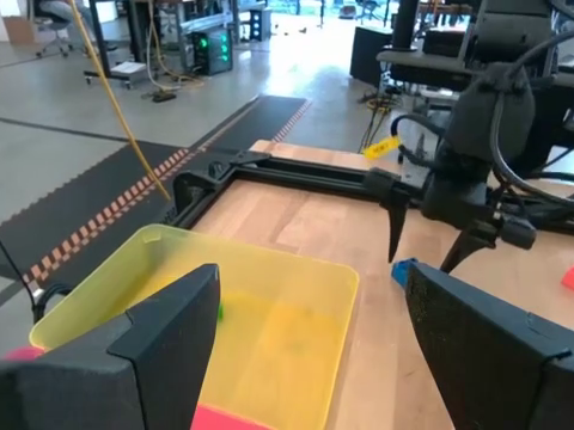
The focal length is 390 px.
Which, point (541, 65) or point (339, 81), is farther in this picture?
point (339, 81)

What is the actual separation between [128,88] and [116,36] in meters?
1.41

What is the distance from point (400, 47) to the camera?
97.1 cm

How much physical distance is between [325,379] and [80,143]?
3.06 meters

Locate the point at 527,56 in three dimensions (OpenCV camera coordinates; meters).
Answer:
(0.186, -0.123, 0.303)

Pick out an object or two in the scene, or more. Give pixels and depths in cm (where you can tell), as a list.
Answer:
- blue block [402,272]
- yellow tray [250,317]: 42.1 cm

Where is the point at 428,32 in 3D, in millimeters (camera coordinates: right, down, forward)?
(337, -435, 929)

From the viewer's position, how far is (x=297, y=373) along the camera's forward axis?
364mm

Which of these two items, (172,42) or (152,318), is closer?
(152,318)

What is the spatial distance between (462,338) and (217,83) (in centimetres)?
453.2

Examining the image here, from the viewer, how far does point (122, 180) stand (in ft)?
7.87

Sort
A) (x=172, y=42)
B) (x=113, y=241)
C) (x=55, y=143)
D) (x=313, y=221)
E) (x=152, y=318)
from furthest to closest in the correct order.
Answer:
1. (x=172, y=42)
2. (x=55, y=143)
3. (x=113, y=241)
4. (x=313, y=221)
5. (x=152, y=318)

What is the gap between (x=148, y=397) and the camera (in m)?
0.06

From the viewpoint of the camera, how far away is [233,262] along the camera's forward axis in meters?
0.44

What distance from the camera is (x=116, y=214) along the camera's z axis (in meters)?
2.08

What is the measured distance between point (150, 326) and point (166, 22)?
5378 millimetres

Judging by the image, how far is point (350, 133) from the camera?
314.4 centimetres

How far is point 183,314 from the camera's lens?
0.08 m
